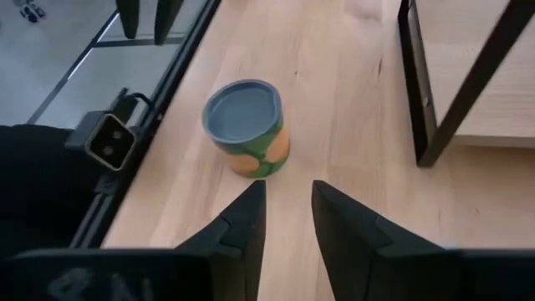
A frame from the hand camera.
(1) Sighting down the gripper, is the green can seen at 242,113 within 2cm of that line?
Solution: no
(2) How far does the hand need to go straight ahead to be even with the green can seen at 242,113?
Solution: about 12cm
